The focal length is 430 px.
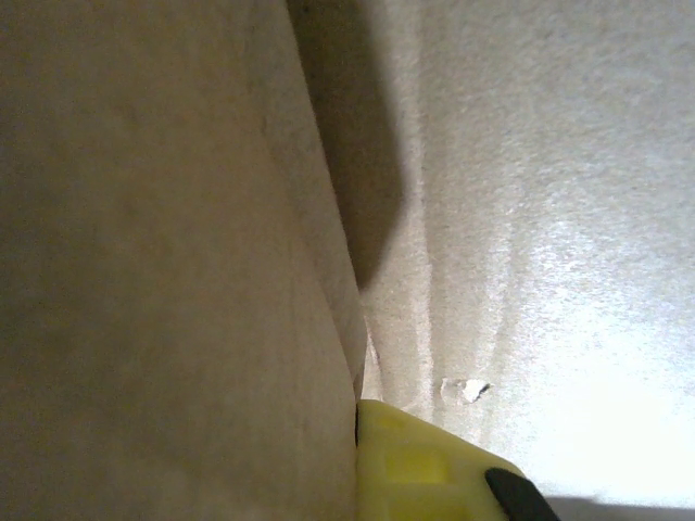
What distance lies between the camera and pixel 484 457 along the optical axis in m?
0.066

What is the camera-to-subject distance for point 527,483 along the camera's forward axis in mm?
60

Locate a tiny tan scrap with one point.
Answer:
(466, 386)

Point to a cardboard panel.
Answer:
(164, 272)

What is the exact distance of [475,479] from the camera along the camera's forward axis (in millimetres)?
60
